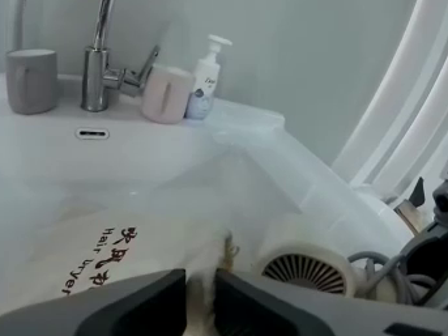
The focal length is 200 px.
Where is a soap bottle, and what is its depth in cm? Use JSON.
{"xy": [204, 79], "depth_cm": 35.4}
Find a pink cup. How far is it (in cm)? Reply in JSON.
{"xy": [165, 93], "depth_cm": 31.1}
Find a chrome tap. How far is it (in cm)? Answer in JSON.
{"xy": [105, 12], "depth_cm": 22.7}
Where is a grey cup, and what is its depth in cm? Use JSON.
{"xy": [33, 79], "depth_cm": 22.1}
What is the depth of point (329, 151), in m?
1.019
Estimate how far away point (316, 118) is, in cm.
80.1
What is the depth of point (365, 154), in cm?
97.1
